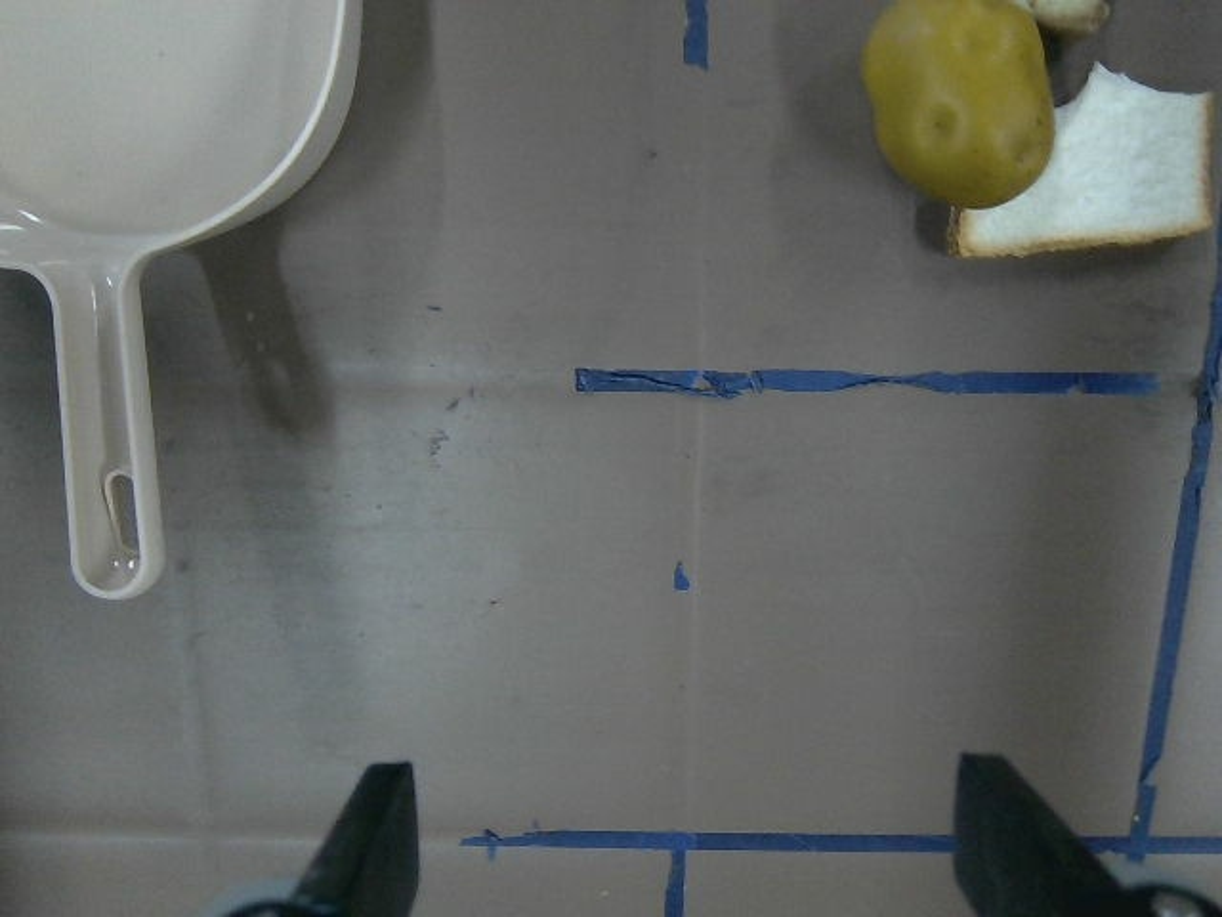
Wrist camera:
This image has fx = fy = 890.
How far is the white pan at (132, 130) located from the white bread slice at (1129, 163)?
0.425 m
